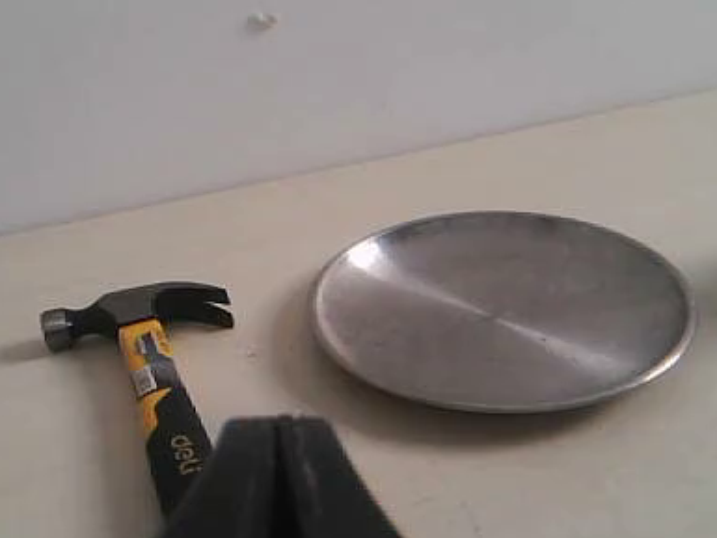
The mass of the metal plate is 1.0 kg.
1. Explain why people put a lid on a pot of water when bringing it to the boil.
A lid traps heat and steam, so the water boils faster.
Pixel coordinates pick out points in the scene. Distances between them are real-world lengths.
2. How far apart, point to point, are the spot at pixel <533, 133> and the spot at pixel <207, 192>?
~26.8 centimeters.
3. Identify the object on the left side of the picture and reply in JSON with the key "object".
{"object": "claw hammer"}
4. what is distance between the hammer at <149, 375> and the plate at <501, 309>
~19.8 centimeters.
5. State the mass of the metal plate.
The metal plate has a mass of 1.0 kg.
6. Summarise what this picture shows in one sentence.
A black and yellow claw hammer and a round, shallow metal plate lie on a pale surface, with a dark gripper at the bottom edge.
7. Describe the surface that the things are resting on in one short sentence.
They are resting on a flat, pale beige surface next to a whitish wall.
